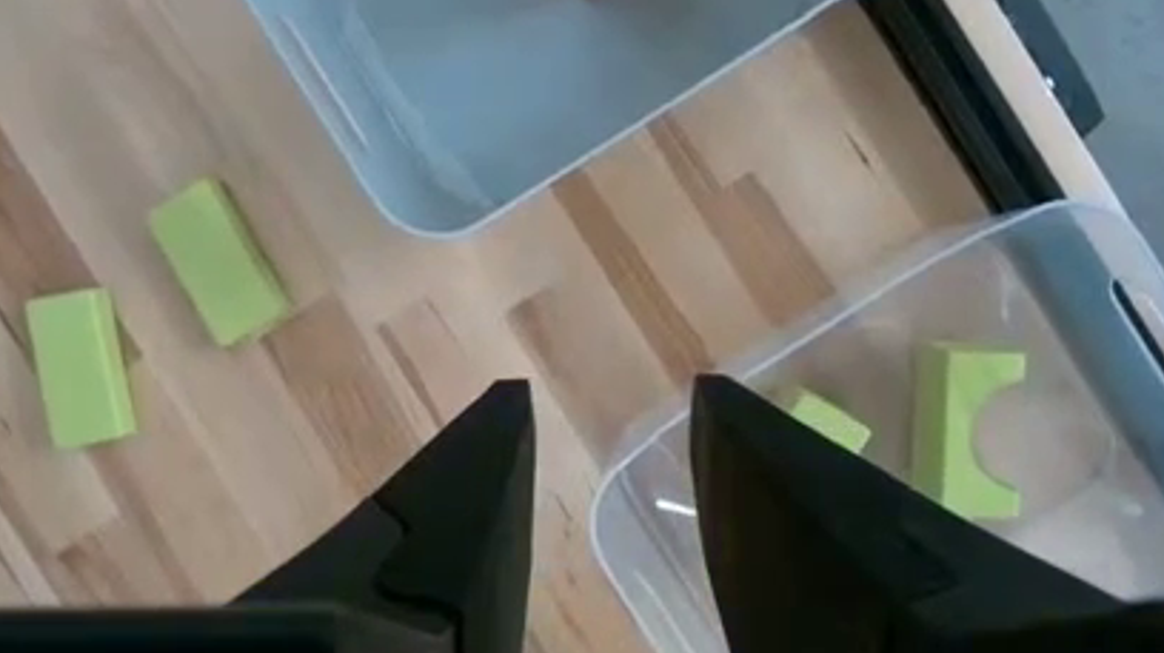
Input: Is the green block at x=221, y=269 narrow enough to fit between gripper fingers that open to 5.3 cm? Write 1 for yes and 0 for no.
Output: 1
Input: Tell me which way the green block at x=221, y=269 should move sideways to be centred in the frame.
Output: Right
